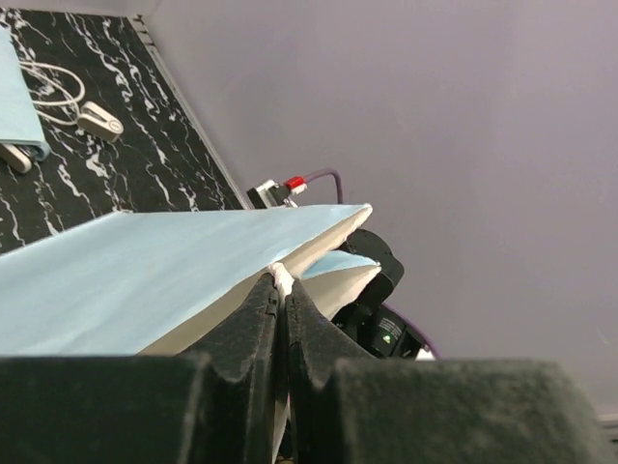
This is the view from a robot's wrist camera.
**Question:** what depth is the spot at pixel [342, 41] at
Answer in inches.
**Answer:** I'd say 26.1 in.

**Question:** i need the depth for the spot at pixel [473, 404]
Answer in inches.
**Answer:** About 1.2 in from the camera.

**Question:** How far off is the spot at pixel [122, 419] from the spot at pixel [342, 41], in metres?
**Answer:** Straight line: 0.711 m.

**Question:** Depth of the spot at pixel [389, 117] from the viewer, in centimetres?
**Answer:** It's roughly 66.4 cm from the lens.

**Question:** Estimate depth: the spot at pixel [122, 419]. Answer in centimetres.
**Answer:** I'd estimate 3.0 cm.

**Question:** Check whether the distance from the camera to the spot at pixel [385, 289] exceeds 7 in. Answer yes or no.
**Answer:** yes

